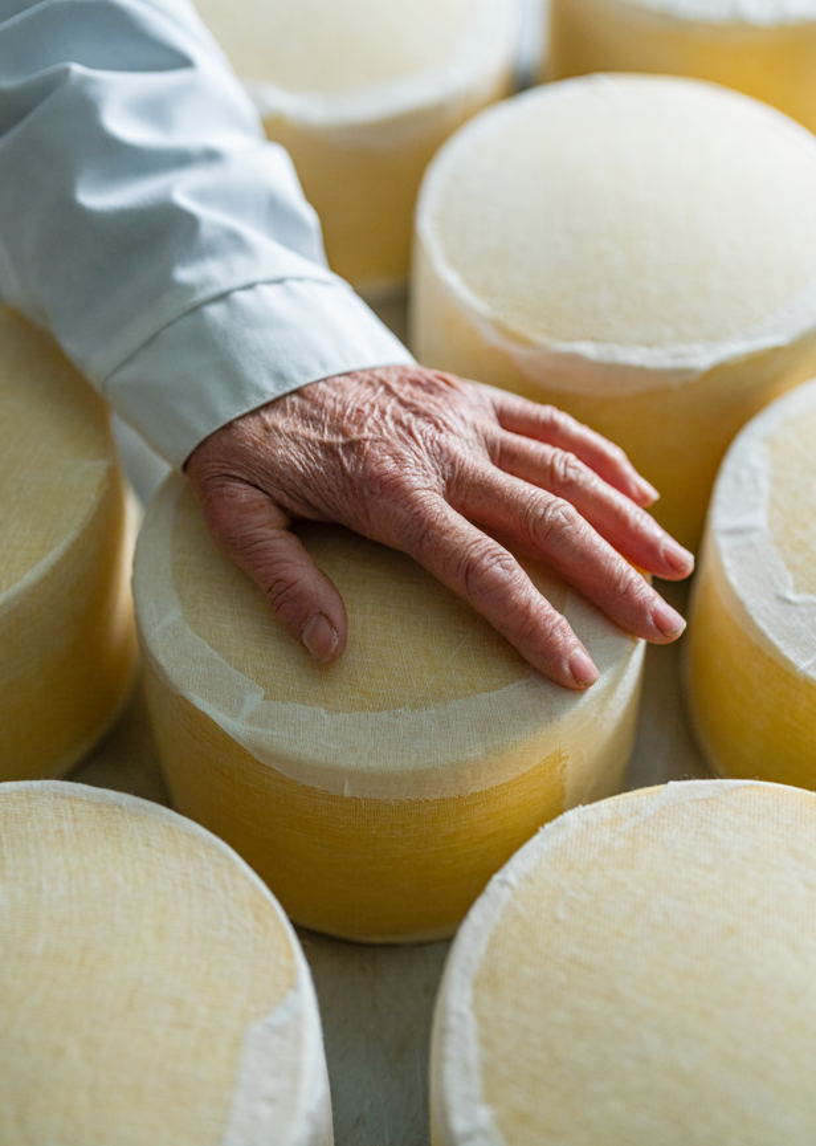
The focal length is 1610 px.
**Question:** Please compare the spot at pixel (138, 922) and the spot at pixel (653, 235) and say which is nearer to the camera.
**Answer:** The spot at pixel (138, 922)

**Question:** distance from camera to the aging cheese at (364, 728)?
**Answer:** Approximately 52.1 centimetres

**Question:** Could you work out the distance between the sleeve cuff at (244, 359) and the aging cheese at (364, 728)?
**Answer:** Approximately 14.2 centimetres

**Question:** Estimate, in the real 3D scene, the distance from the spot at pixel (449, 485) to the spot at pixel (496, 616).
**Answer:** Approximately 5.4 centimetres

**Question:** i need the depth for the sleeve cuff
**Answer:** Approximately 57.1 centimetres

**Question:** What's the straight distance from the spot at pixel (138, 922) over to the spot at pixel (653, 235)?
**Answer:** Approximately 34.8 centimetres

